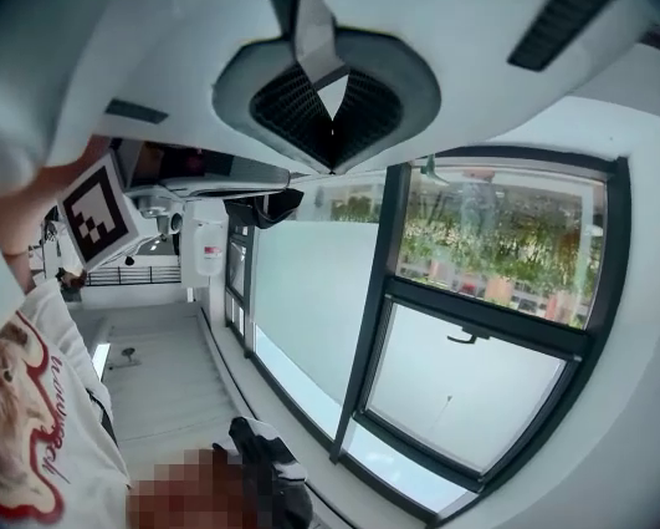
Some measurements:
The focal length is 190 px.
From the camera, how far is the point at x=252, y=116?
Around 5.2 centimeters.
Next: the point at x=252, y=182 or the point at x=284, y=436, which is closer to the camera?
The point at x=252, y=182 is closer to the camera.
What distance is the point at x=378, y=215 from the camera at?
Somewhere near 100.8 centimeters.
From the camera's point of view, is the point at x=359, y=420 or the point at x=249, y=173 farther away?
The point at x=359, y=420 is further away.
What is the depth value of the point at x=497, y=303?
60.3 centimeters or so.
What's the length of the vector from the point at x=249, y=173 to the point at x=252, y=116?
9.4 centimeters
